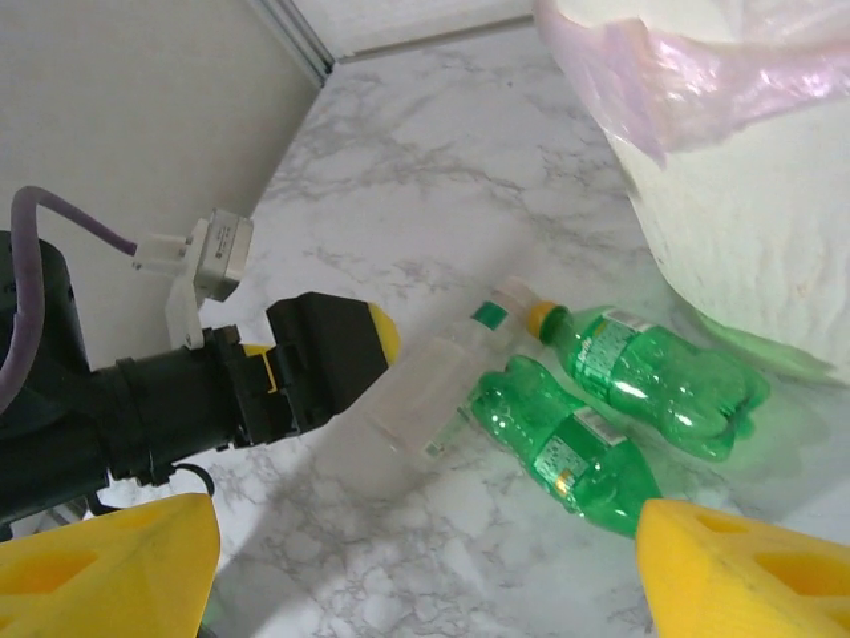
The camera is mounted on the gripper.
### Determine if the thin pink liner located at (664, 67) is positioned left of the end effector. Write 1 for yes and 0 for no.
0

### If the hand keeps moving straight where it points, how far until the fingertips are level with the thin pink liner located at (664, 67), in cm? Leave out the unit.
9.8

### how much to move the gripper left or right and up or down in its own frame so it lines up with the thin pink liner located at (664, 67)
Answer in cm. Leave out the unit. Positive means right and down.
[6.8, -7.6]

